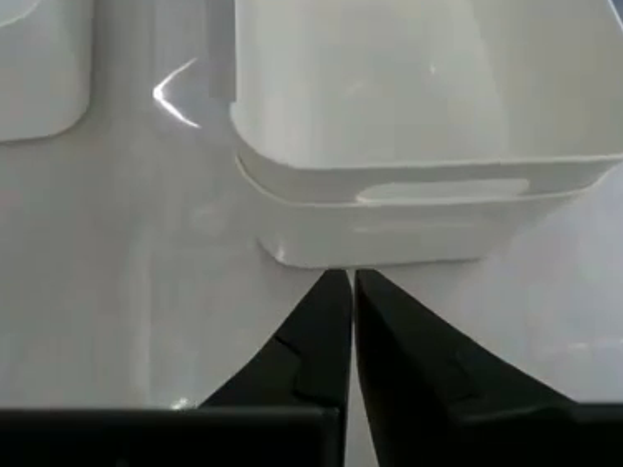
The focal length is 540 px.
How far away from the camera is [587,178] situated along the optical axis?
176mm

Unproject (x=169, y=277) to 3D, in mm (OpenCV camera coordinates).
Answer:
(-63, 19, 243)

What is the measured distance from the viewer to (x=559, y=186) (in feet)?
0.597

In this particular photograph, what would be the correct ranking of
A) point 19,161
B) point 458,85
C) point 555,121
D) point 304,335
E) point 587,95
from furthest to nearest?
1. point 458,85
2. point 19,161
3. point 555,121
4. point 587,95
5. point 304,335

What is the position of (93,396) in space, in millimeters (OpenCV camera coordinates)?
(-88, 66, 221)

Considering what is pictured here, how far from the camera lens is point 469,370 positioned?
66 millimetres

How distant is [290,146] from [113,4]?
0.141 meters

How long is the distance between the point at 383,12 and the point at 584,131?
154 millimetres

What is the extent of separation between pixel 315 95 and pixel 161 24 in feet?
0.327

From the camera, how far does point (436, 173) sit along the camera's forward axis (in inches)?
6.64

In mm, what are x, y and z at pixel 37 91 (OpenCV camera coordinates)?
(-120, -62, 234)

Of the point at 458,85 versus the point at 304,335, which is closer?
the point at 304,335

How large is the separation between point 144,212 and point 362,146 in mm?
112

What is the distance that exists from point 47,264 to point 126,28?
0.142 m

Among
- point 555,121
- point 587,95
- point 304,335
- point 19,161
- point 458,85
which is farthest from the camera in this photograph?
point 458,85

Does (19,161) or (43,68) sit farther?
(19,161)

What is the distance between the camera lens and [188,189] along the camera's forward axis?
0.860 ft

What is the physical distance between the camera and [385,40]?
12.17 inches

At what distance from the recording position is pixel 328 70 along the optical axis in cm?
29.7

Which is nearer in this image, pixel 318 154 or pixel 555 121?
pixel 555 121

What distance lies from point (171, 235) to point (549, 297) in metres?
0.179

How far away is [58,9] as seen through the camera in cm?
21.4

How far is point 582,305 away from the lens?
0.255 meters
